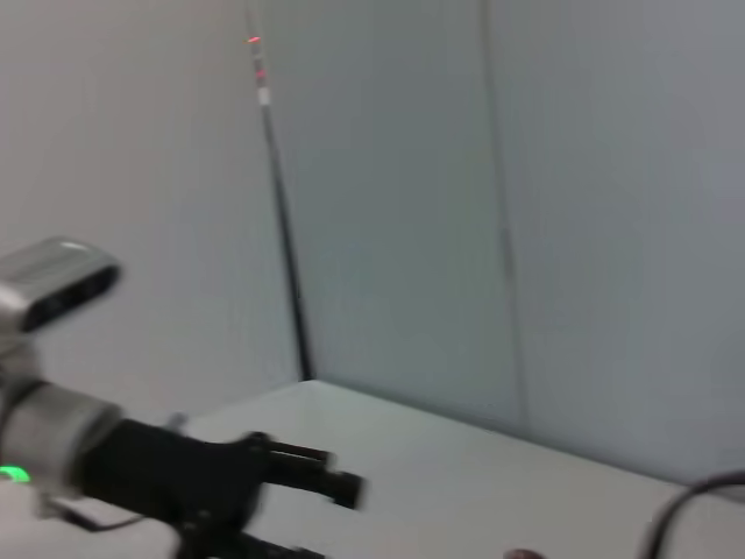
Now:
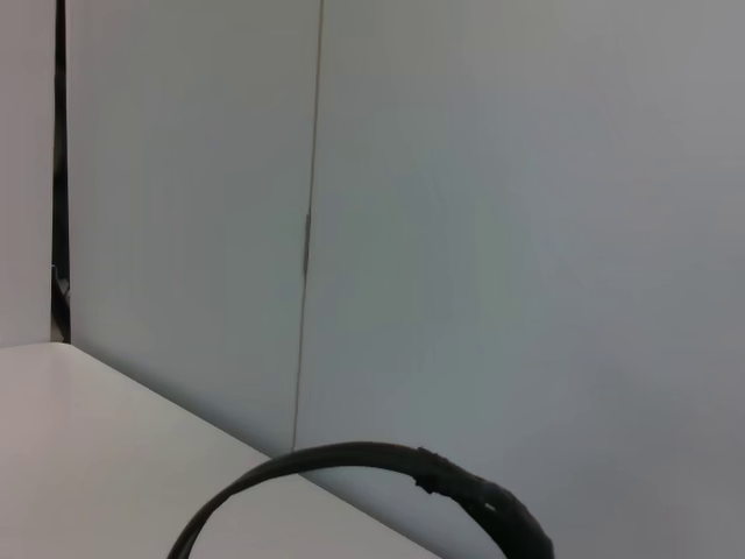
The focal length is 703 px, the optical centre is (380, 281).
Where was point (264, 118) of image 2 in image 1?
[450, 161]
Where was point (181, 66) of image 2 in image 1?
[372, 138]
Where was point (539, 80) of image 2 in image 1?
[683, 79]
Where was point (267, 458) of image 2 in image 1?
[507, 437]
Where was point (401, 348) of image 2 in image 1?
[607, 322]
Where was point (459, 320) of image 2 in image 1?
[655, 288]
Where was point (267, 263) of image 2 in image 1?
[474, 277]
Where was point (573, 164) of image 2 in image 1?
[728, 139]
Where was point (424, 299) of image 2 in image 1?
[619, 277]
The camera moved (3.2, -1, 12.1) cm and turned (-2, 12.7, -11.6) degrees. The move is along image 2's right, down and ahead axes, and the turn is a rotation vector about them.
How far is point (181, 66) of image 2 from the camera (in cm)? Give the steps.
In image 1: (372, 138)
Lens distortion: small
Corrected for the turn = (372, 138) rotated by (2, -12.7, 11.6) degrees = (246, 94)
Parallax in x = 246 − 181 = 65 px
Pixels from centre = 246 − 380 = -134 px
Depth = (focal length × move right − pixels from centre × move ahead) ÷ parallax = (703 × 3.2 − (-134) × 12.1) ÷ 65 = (2249.6 − (-1621.4)) ÷ 65 = 3871 ÷ 65 = 59.6 cm
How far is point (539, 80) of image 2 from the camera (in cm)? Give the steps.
In image 1: (683, 79)
Lens distortion: small
Corrected for the turn = (683, 79) rotated by (2, -12.7, 11.6) degrees = (548, 114)
Parallax in y = 114 − 80 = 34 px
Pixels from centre = 114 − 281 = -167 px
Depth = (focal length × move down − pixels from centre × move ahead) ÷ parallax = (703 × (-1) − (-167) × 12.1) ÷ 34 = (-703 − (-2020.7)) ÷ 34 = 1317.7 ÷ 34 = 38.8 cm
